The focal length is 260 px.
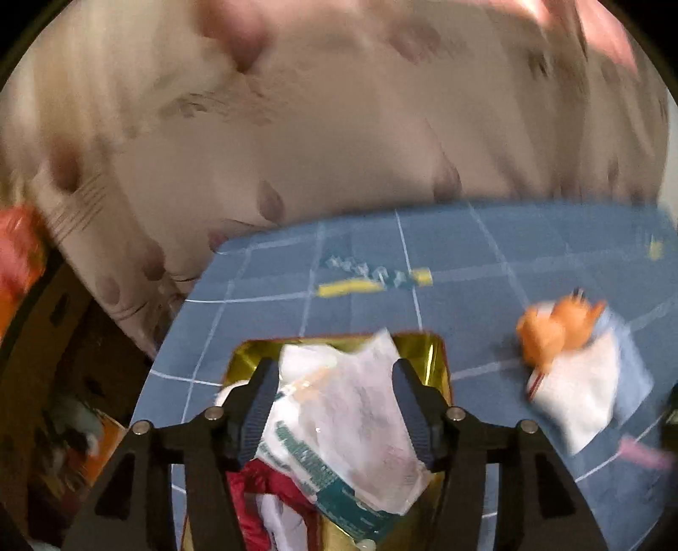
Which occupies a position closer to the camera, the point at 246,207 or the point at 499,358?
the point at 499,358

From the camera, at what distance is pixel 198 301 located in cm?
33.2

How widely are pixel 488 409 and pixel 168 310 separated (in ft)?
2.319

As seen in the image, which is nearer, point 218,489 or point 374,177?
point 218,489

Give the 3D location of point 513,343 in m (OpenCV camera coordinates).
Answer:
(0.152, 0.043, 0.180)

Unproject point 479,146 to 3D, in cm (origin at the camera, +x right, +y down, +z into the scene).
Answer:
(21.9, -22.1, 30.3)

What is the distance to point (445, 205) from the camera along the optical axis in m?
0.324

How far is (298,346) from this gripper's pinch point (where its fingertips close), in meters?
0.058

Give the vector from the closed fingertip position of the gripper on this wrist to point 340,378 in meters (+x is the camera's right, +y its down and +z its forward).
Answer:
(0.004, 0.012, 0.007)

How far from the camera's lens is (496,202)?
30.3 cm

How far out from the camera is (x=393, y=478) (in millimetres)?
105

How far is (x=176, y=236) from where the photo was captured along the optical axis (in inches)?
16.81

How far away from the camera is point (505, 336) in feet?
0.612

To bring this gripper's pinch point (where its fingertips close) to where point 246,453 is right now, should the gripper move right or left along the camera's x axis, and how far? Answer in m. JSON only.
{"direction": "left", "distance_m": 0.028}

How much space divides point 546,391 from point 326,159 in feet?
1.225

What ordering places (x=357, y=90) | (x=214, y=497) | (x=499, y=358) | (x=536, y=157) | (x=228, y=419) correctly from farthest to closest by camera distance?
(x=536, y=157) > (x=357, y=90) > (x=499, y=358) > (x=228, y=419) > (x=214, y=497)

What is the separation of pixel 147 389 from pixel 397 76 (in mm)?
500

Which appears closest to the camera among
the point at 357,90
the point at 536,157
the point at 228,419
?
the point at 228,419

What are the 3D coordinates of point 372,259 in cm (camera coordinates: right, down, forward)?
(4.4, -3.8, 29.7)

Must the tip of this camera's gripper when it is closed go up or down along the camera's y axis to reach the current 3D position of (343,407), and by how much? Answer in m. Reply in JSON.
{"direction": "down", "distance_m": 0.023}

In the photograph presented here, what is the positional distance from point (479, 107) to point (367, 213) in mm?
243

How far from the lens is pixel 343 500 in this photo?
109 millimetres

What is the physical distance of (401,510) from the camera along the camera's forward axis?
100 mm

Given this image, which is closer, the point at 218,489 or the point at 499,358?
the point at 218,489

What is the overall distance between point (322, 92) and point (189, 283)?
0.444 metres

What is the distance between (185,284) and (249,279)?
0.259 metres

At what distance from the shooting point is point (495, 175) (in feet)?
1.096
